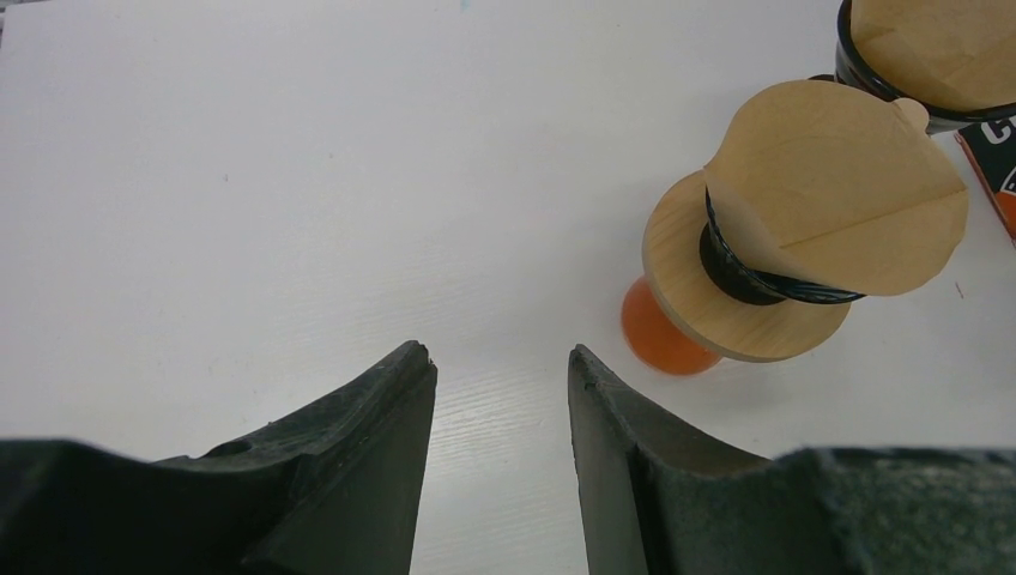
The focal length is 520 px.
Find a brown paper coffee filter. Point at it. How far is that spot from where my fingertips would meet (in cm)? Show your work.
Where the fingertips would meet: at (498, 351), depth ≈ 14.9 cm
Brown paper coffee filter: at (838, 191), depth ≈ 21.7 cm
Forward = object depth - fingertip depth = 21.7 - 14.9 = 6.8 cm
Right of the fingertips ≈ 14.1 cm
Down from the fingertips ≈ -6.0 cm
Distance = √(forward² + right² + down²) = √(6.8² + 14.1² + (-6.0)²) = 16.8 cm
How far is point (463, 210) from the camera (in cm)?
45.3
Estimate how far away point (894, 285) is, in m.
0.204
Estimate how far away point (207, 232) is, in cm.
43.1
